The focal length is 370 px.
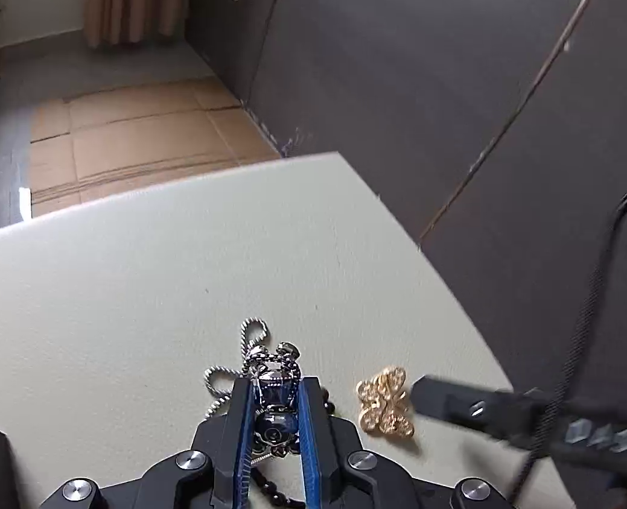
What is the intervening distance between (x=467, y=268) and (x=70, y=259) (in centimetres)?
61.5

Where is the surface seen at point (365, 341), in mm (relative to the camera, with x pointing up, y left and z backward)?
(-51, -31, -215)

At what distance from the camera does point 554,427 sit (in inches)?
3.28

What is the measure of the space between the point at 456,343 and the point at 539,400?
0.129 m

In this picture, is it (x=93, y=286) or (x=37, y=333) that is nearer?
(x=37, y=333)

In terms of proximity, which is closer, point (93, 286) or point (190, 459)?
point (190, 459)

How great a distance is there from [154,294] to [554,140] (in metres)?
0.548

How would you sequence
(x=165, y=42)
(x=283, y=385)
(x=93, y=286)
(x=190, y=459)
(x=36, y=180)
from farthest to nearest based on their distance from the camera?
(x=165, y=42) > (x=36, y=180) > (x=93, y=286) > (x=283, y=385) > (x=190, y=459)

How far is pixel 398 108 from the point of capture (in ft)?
2.203

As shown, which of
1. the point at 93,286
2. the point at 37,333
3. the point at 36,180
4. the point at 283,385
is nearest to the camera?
the point at 283,385

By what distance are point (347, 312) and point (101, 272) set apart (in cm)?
14.8

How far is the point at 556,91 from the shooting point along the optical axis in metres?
0.418

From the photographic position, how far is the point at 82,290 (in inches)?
6.90

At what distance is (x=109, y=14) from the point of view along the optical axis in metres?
1.043

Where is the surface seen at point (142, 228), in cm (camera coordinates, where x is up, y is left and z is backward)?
(1.8, 10.6, -21.3)

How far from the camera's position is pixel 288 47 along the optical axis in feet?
2.893

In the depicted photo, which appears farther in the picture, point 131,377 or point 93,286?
point 93,286

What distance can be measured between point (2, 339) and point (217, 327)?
122 mm

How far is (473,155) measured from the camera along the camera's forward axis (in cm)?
56.9

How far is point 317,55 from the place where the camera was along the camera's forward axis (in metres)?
0.808

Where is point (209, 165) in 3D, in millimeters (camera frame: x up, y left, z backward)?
(236, 266, -923)

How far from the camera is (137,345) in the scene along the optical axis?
0.556 ft

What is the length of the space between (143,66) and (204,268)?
1.334m
